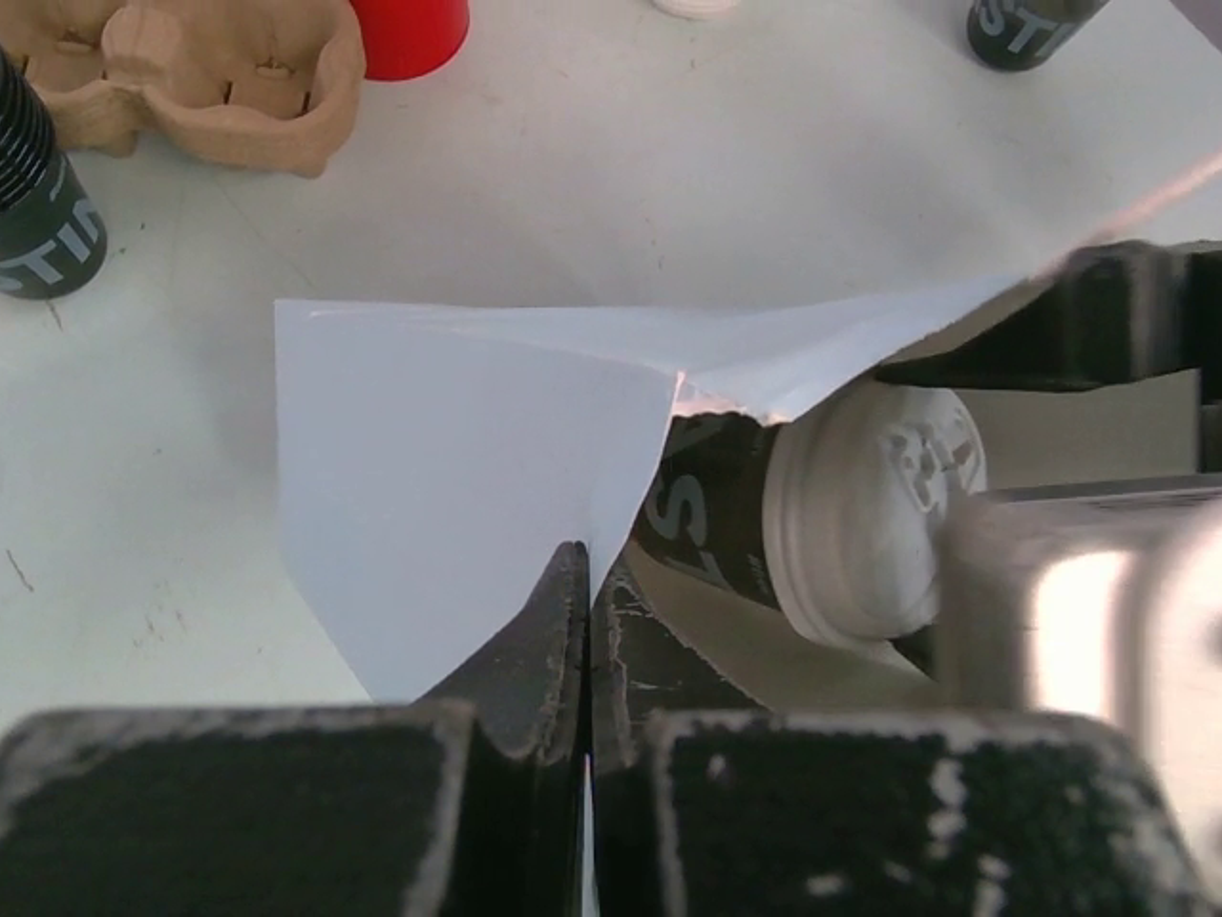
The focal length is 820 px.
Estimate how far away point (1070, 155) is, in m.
0.563
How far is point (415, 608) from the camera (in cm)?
21.3
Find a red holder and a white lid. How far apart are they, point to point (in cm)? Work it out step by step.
Red holder: pixel (396, 39), depth ≈ 48.4 cm
White lid: pixel (873, 459), depth ≈ 23.0 cm
Difference across the image ≈ 31.9 cm
Depth difference = 48.4 - 23.0 = 25.4 cm
Straight-line distance = √(difference across the image² + depth difference²) = √(31.9² + 25.4²) = 40.8 cm
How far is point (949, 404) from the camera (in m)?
0.247
